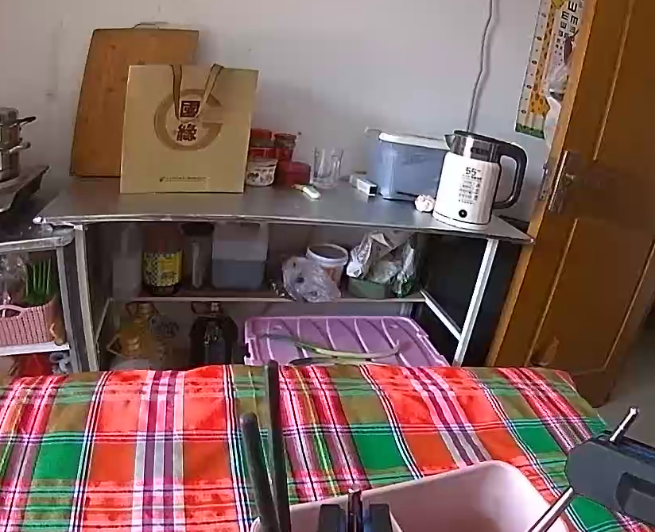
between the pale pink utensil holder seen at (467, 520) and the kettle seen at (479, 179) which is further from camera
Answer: In this photo, of the pale pink utensil holder seen at (467, 520) and the kettle seen at (479, 179), the more distant one is the kettle.
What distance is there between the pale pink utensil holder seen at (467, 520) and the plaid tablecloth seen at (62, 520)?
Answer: distance from the pale pink utensil holder seen at (467, 520) to the plaid tablecloth seen at (62, 520) is roughly 0.30 m
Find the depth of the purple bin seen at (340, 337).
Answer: From the viewpoint of this photo, the purple bin seen at (340, 337) is 1.39 m away.
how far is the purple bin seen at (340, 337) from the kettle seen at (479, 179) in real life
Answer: The estimated distance from the purple bin seen at (340, 337) to the kettle seen at (479, 179) is 0.59 m.
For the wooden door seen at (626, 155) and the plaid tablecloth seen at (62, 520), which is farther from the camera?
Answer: Out of the wooden door seen at (626, 155) and the plaid tablecloth seen at (62, 520), the one further from the camera is the wooden door.
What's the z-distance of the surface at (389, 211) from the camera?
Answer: From the lens, the surface at (389, 211) is about 1.25 m away.
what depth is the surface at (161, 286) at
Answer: The surface at (161, 286) is at a depth of 1.38 m.
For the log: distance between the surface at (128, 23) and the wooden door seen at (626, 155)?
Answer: Straight-line distance, the surface at (128, 23) to the wooden door seen at (626, 155): 1.50 m.
